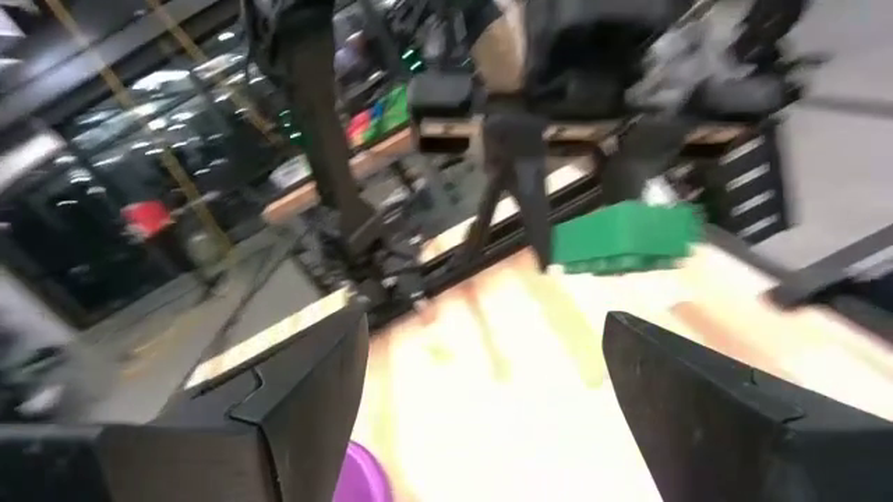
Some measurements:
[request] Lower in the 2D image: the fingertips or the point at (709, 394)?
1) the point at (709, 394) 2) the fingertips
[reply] 1
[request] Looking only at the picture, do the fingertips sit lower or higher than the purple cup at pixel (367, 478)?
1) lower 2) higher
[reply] 2
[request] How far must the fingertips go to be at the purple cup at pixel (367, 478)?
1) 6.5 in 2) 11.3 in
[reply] 1
